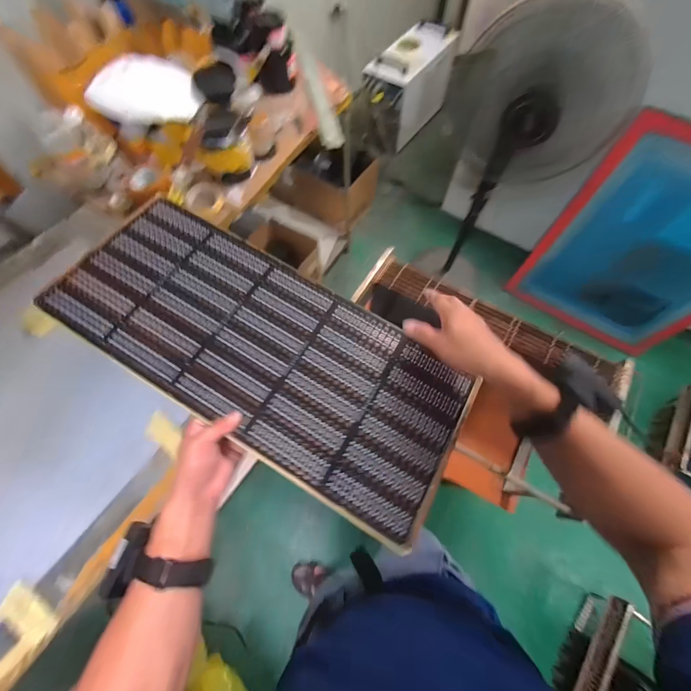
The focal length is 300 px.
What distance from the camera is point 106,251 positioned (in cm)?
47.5

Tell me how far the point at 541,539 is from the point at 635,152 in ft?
4.632

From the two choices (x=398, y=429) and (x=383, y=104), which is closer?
(x=398, y=429)

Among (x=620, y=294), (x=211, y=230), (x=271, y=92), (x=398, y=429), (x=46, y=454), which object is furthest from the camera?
(x=620, y=294)

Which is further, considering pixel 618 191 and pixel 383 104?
pixel 383 104

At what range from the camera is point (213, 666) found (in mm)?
875

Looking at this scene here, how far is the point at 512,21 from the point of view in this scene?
0.684m

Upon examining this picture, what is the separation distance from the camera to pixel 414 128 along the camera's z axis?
205.5 cm

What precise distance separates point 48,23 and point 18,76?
0.822ft

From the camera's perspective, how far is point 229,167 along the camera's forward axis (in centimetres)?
81.8

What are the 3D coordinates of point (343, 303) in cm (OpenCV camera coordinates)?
(-0.4, -6.5, 47.2)

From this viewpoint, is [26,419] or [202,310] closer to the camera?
[202,310]

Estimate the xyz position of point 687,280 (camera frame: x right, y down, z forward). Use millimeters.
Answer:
(1278, -241, 1135)

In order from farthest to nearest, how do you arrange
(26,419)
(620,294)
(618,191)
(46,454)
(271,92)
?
(620,294) → (618,191) → (271,92) → (26,419) → (46,454)

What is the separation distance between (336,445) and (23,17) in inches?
58.73

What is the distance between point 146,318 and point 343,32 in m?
2.325

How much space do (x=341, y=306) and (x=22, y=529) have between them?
2.251 feet

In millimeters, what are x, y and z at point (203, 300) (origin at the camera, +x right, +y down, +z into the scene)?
(-213, -68, 458)

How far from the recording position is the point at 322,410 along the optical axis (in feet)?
1.350

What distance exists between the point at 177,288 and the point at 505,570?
141.7cm

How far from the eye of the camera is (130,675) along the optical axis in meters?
0.279

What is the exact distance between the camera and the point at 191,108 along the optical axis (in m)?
0.795

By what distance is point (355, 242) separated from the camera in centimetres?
207.1
